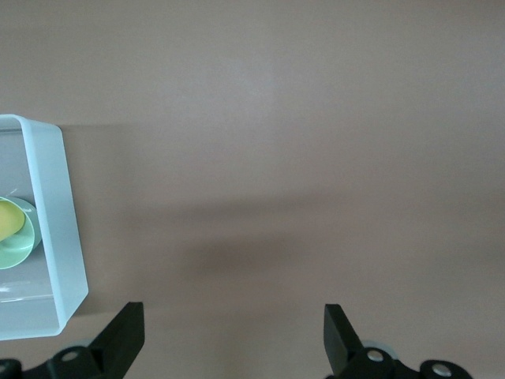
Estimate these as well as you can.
Give the lateral move that would center the gripper on the bin at column 61, row 221. (Unit: centimeters) Just the number. Count right as positive.
Answer:
-30.0
How far does the arm still need to advance before the fingertips are even with the bin at column 61, row 221, in centimeters? Just the number.
Answer:
32.0
